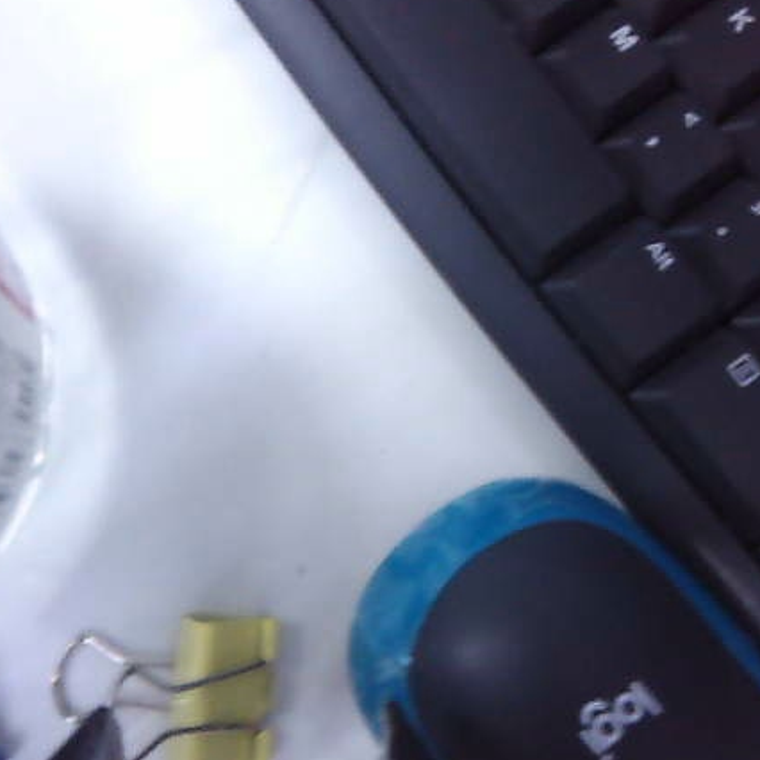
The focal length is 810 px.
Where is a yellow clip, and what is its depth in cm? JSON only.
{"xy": [213, 646], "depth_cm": 13.5}
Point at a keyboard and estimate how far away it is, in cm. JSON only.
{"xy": [637, 165], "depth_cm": 14.0}
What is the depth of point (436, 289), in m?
0.16
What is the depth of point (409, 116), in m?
0.14
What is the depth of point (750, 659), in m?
0.12
